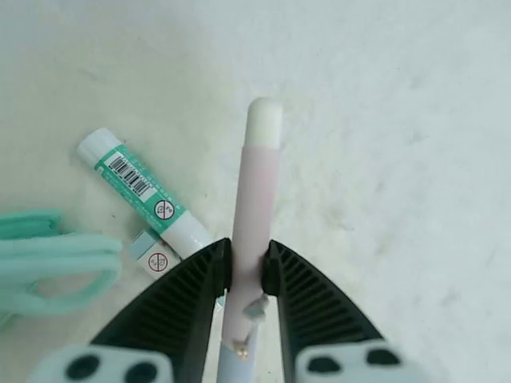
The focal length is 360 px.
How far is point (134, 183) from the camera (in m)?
0.18
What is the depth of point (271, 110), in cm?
12.1
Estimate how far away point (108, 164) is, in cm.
18.4
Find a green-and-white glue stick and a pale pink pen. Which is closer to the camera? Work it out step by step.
Green-and-white glue stick: at (101, 151), depth ≈ 18.6 cm
Pale pink pen: at (259, 155), depth ≈ 12.2 cm
Comparison: 12.2 < 18.6
Closer to the camera: pale pink pen
